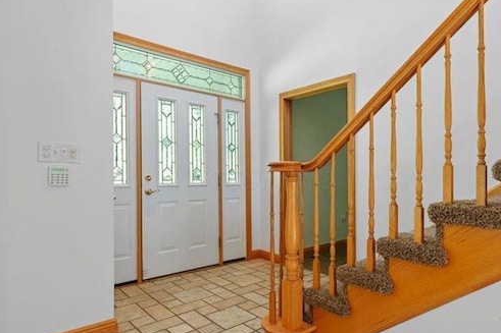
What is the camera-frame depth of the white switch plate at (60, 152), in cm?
193.0
